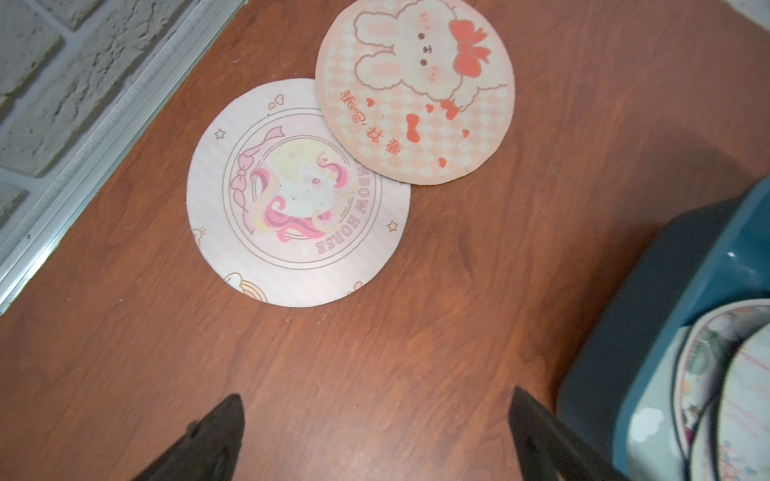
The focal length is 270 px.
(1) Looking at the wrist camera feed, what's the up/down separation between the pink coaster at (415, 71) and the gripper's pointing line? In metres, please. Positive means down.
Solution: -0.110
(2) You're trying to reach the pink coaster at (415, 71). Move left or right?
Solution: right
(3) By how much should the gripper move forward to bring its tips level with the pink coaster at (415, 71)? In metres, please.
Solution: 0.217
